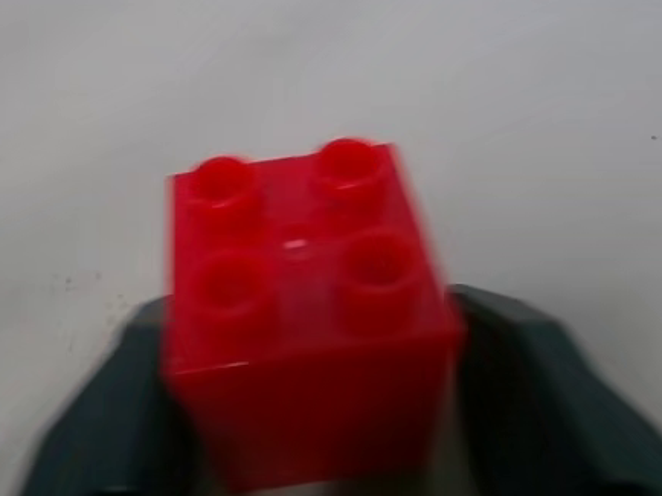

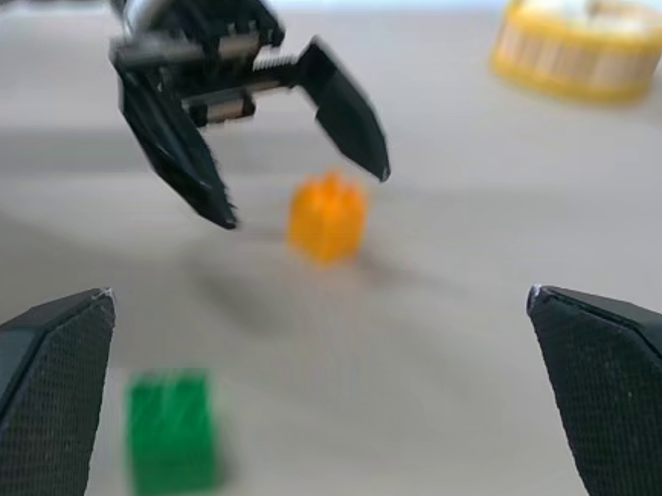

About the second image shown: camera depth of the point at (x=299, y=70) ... 0.304 meters.
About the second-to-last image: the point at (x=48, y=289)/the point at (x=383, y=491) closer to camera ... The point at (x=383, y=491).
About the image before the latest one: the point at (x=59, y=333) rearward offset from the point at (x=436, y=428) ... 0.020 meters.
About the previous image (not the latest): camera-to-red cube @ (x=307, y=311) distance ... 0.069 meters.
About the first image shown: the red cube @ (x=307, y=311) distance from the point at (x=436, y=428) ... 0.025 meters.
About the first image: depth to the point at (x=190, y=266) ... 0.075 meters.
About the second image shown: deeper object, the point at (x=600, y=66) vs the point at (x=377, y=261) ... The point at (x=600, y=66).
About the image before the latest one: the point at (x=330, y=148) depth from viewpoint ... 0.082 meters.
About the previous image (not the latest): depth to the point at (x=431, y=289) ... 0.071 meters.
